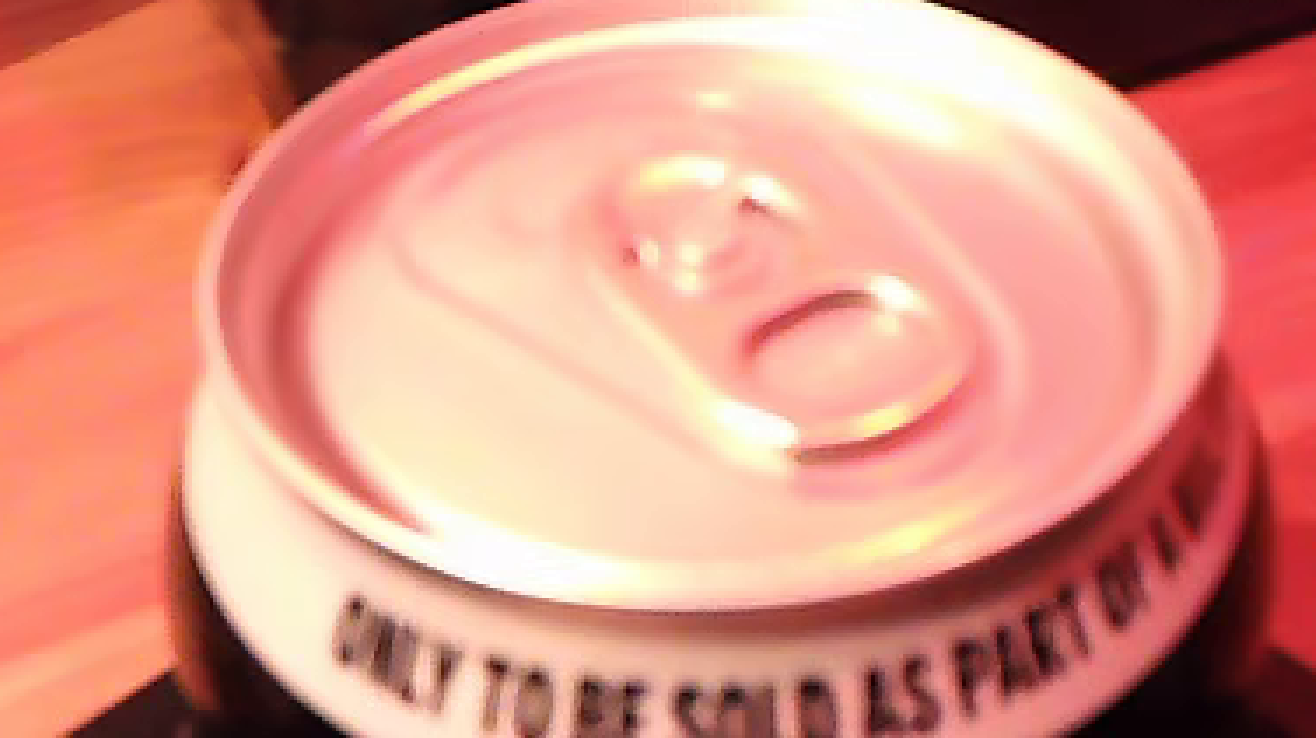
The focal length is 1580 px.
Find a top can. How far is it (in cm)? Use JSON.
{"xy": [666, 295], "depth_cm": 8.1}
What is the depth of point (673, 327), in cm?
7.9
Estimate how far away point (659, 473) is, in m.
0.073
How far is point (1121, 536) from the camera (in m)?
0.074
